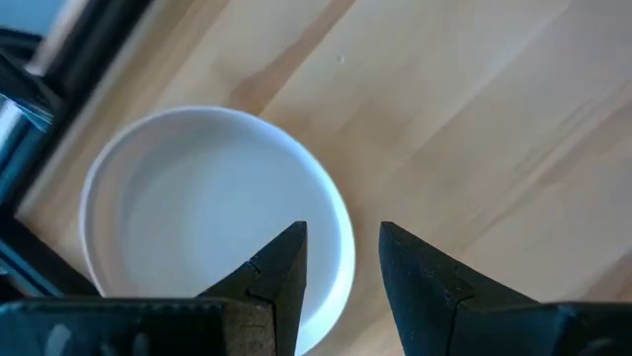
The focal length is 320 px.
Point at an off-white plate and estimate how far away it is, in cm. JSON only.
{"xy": [197, 227], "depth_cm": 23.0}
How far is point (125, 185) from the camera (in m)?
0.23
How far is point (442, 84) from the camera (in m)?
0.19
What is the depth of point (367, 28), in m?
0.19
